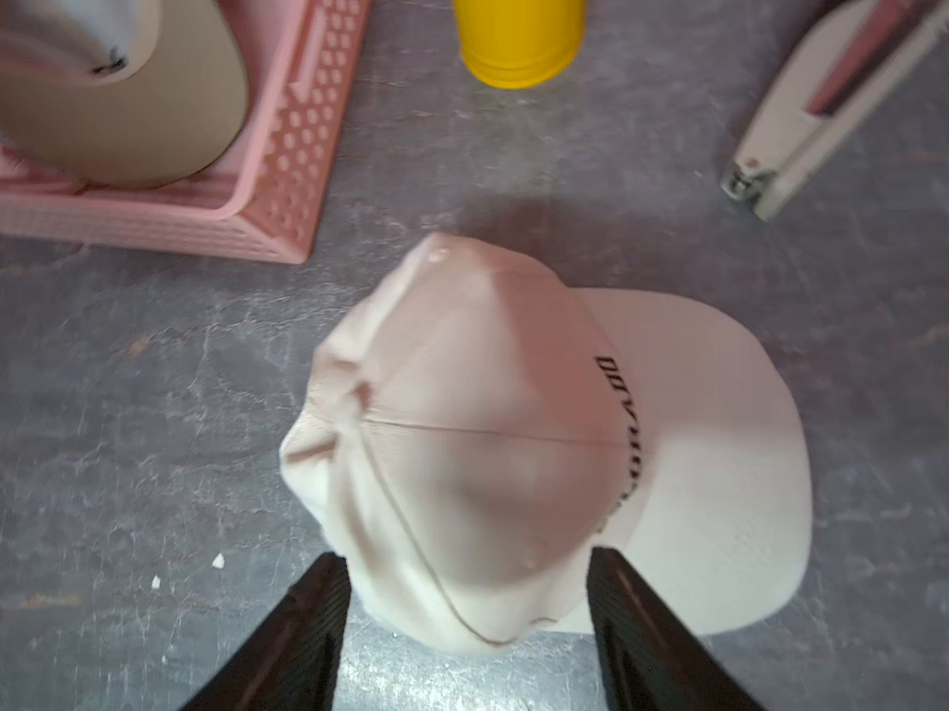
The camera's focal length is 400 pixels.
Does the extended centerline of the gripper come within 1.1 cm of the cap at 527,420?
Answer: No.
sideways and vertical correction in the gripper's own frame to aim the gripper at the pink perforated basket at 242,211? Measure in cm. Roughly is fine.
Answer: Left by 12 cm / up by 5 cm.
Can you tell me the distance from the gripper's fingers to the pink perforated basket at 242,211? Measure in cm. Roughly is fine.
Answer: ~21 cm.
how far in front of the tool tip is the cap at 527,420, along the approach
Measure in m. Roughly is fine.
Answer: ~0.05 m.
